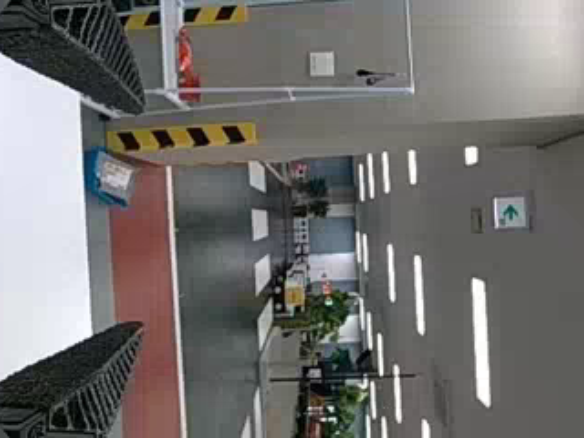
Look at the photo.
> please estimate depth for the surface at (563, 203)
Roughly 2.51 m.
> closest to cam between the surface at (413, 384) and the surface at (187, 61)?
The surface at (187, 61).
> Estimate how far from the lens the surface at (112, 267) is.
Roughly 2.12 m.
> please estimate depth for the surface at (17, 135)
Roughly 0.40 m.
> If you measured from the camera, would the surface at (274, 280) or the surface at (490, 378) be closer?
The surface at (490, 378).
